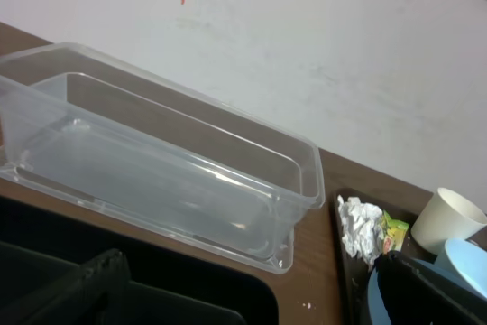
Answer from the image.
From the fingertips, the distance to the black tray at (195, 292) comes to 17 cm.
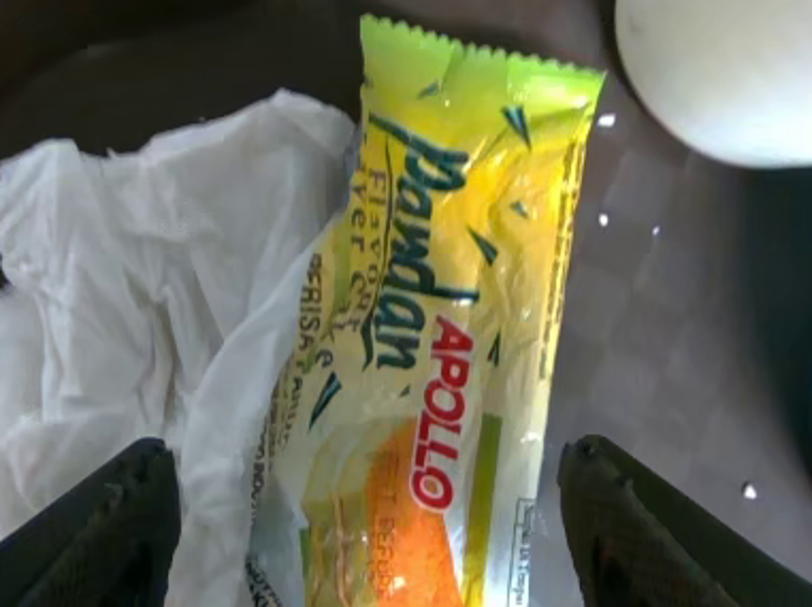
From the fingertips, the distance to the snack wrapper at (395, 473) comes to 1 cm.
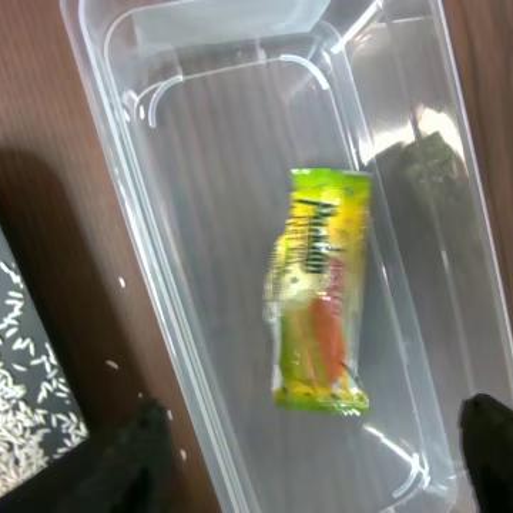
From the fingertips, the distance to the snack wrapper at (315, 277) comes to 15 cm.
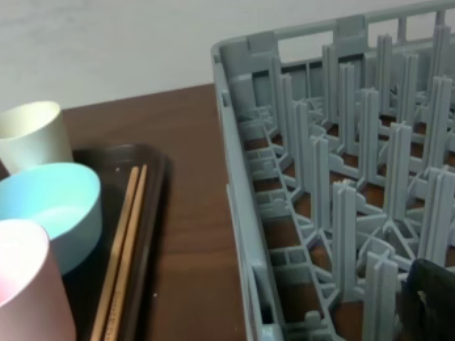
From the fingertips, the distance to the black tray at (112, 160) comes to 39 cm.
